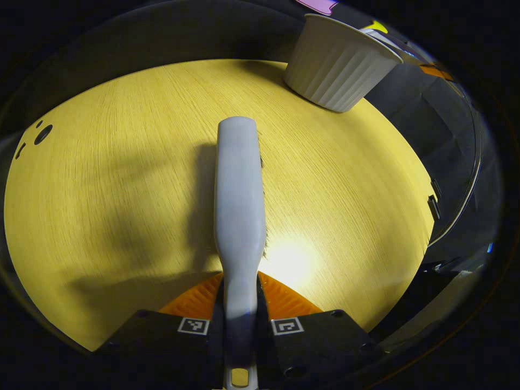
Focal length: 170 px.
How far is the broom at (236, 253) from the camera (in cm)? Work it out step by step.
True span ≈ 3.0 cm
Opposite edges: (218, 253), (262, 253)
Apparent span = 262 - 218 = 44 px
Depth = focal length × true span / apparent span = 170 × 3.0 / 44 = 11.6 cm
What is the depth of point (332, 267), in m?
0.173
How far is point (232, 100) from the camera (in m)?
0.240
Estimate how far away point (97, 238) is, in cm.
12.9
